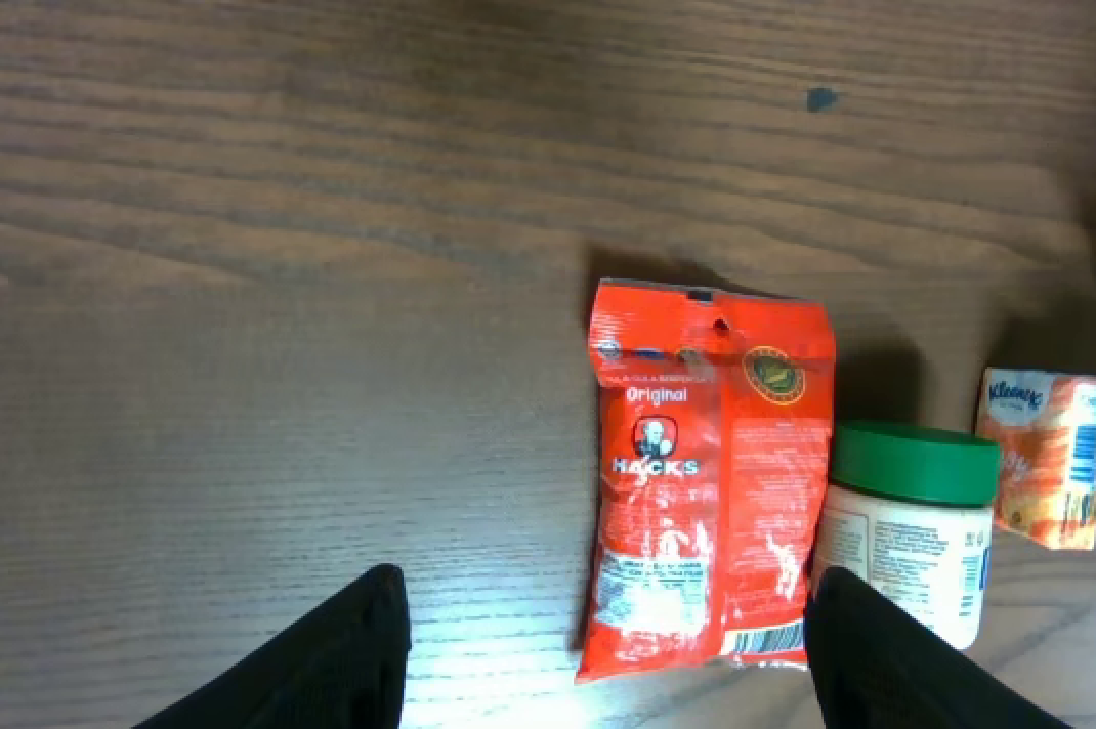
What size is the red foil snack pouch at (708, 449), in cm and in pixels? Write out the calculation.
True size: about 15.2 cm
Endpoints: (702, 662), (713, 291)
Size in the image = sqrt((713 - 702)^2 + (662 - 291)^2) = 371 px
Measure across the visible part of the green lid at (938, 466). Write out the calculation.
True size: about 6.3 cm
Endpoints: (834, 453), (999, 474)
Size in the image = sqrt((999 - 834)^2 + (474 - 453)^2) = 166 px
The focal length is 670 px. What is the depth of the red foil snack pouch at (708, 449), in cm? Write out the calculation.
Depth = focal length * true size / size in the image = 670 * 15.2 / 371 = 27.5 cm
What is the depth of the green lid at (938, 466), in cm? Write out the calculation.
Depth = focal length * true size / size in the image = 670 * 6.3 / 166 = 25.4 cm
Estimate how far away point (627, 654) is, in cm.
26.8
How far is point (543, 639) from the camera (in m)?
0.283
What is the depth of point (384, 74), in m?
0.252
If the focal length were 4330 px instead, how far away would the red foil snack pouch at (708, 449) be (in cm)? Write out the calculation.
Depth = focal length * true size / size in the image = 4330 * 15.2 / 371 = 177.4 cm
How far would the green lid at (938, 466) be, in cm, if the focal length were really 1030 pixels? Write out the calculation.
Depth = focal length * true size / size in the image = 1030 * 6.3 / 166 = 39.1 cm
